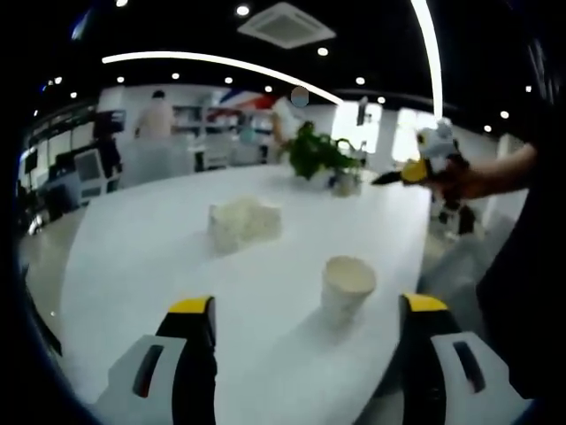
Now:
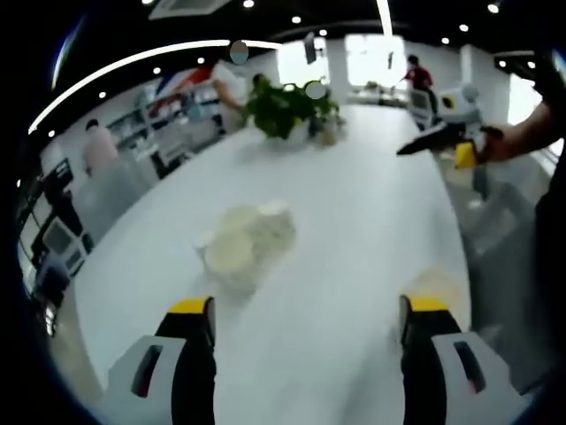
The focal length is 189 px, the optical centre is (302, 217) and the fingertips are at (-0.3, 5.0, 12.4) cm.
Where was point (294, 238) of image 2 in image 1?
[280, 235]
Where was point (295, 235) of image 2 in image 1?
[281, 233]
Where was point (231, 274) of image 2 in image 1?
[224, 225]
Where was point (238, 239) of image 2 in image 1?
[240, 210]
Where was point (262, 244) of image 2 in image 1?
[253, 228]
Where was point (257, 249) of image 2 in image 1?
[249, 228]
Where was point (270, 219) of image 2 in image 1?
[266, 210]
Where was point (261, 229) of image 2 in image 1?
[257, 215]
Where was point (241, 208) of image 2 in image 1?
[251, 200]
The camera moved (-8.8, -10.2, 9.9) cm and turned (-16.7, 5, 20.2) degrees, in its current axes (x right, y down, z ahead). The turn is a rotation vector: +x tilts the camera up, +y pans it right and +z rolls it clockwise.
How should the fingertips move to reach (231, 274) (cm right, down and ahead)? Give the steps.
Match in image 1: (224, 225)
Lens distortion: small
Corrected for the turn = (224, 225) rotated by (16.7, -5, -20.2) degrees = (202, 201)
Disparity in y = 201 - 274 = -73 px
Pixels from centre = 201 - 217 = -16 px
Depth = (focal length * move down - pixels from centre * move ahead) / disparity = (189 * (-10.2) - (-16) * 9.9) / (-73) = (-1927.8 - (-158.4)) / (-73) = -1769.4 / (-73) = 24.2 cm
Right of the camera: about -10.0 cm
Down from the camera: about 7.8 cm
Offset = (right, down, depth) - fingertips = (-10.0, 7.8, 24.2) - (-0.3, 5.0, 12.4) = (-9.7, 2.8, 11.8) cm
Would the fingertips close on that exact spot? no
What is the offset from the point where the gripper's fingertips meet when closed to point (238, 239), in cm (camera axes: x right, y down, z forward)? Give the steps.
Match in image 1: (240, 210)
Lens distortion: small
Corrected for the turn = (240, 210) rotated by (16.7, -5, -20.2) degrees = (210, 180)
Disparity in y = 180 - 239 = -59 px
Pixels from centre = 180 - 217 = -37 px
Depth = (focal length * move down - pixels from centre * move ahead) / disparity = (189 * (-10.2) - (-37) * 9.9) / (-59) = (-1927.8 - (-366.3)) / (-59) = -1561.5 / (-59) = 26.5 cm
Right of the camera: about -9.4 cm
Down from the camera: about 3.2 cm
Offset = (right, down, depth) - fingertips = (-9.4, 3.2, 26.5) - (-0.3, 5.0, 12.4) = (-9.1, -1.8, 14.1) cm
Would the fingertips close on that exact spot? no
